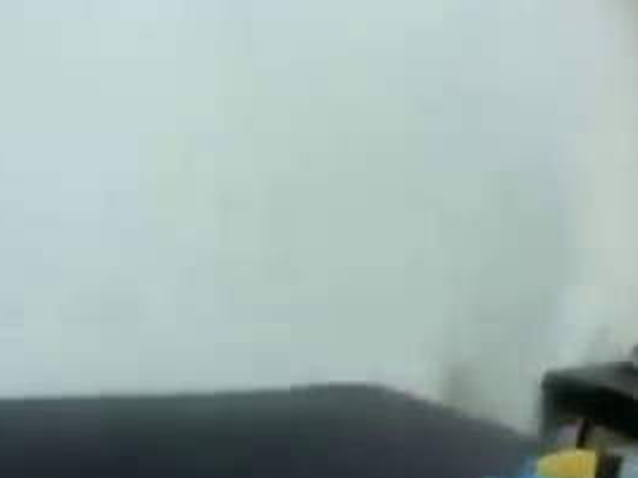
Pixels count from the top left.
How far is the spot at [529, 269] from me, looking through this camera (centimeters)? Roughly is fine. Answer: 102 centimeters.
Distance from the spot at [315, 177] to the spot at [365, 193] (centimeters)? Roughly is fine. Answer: 9 centimeters.
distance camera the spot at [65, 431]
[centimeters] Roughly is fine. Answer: 33 centimeters.
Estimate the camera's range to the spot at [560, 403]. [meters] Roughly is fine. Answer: 1.17 meters.
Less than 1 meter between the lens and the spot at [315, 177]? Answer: Yes.
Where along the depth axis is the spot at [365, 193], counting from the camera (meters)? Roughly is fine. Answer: 0.68 meters.
